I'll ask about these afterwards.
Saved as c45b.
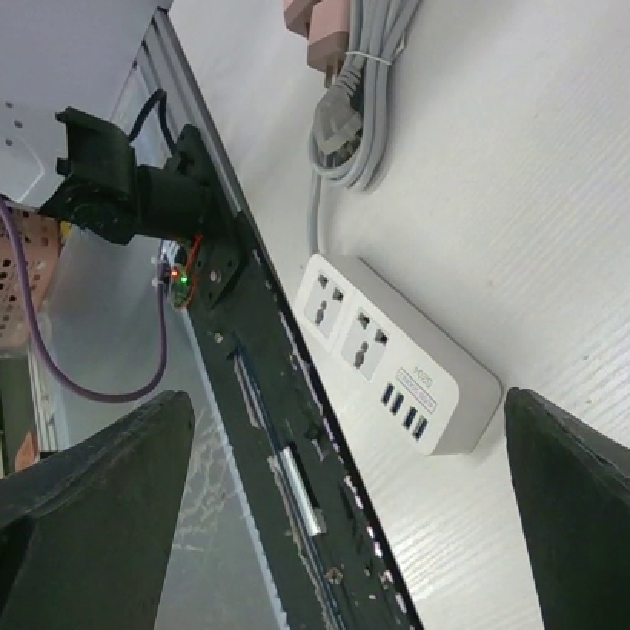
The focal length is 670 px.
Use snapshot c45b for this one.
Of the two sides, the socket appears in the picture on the right.
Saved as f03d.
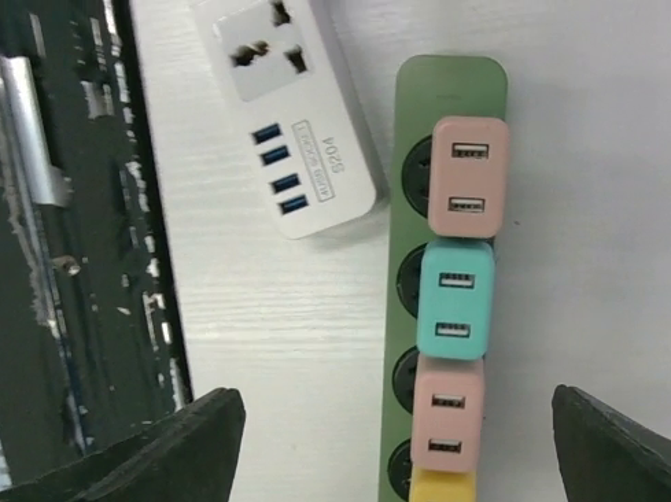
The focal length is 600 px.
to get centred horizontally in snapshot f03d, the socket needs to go left.
